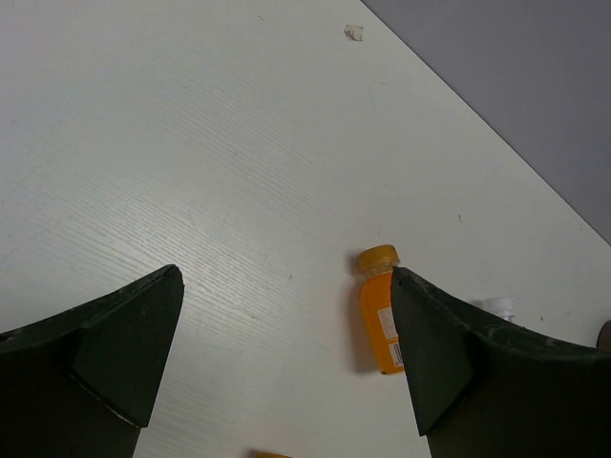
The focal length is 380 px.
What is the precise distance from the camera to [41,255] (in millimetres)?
264

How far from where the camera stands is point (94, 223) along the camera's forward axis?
28.4cm

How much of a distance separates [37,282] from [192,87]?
20.5 centimetres

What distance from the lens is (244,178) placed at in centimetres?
34.9

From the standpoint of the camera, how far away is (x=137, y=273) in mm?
293

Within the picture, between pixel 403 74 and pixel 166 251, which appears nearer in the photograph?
pixel 166 251

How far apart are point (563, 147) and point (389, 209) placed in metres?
0.310

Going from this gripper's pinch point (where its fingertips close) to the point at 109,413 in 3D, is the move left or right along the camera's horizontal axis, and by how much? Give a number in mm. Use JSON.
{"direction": "left", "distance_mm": 42}

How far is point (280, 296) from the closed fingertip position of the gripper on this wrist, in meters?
0.201

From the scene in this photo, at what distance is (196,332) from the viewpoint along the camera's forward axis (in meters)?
0.306

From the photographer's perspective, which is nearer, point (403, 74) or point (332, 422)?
point (332, 422)

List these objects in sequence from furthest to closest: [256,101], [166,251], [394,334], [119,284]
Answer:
[256,101]
[394,334]
[166,251]
[119,284]

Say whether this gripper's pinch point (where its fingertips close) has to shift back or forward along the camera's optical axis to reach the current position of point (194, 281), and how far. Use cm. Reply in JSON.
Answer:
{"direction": "forward", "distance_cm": 16.2}

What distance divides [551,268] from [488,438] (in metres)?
0.599

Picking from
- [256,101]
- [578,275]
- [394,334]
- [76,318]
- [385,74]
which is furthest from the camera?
[578,275]

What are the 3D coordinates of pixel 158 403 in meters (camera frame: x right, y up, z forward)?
(-0.107, -0.130, 0.283)

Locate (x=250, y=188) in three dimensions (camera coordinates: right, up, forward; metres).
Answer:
(-0.045, 0.041, 0.351)

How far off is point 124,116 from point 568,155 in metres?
0.586

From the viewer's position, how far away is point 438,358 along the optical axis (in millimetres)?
97

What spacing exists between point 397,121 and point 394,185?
8.4 cm

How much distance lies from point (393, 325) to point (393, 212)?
14.6 cm

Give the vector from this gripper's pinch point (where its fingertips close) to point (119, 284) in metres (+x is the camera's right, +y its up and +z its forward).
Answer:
(-0.131, -0.023, 0.136)

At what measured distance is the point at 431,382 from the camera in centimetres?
10.3

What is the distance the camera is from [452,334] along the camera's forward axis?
88 millimetres

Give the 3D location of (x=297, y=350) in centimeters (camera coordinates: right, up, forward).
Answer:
(-0.1, -10.9, 34.5)

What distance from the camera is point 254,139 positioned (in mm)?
362

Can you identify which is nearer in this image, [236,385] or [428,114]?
[236,385]
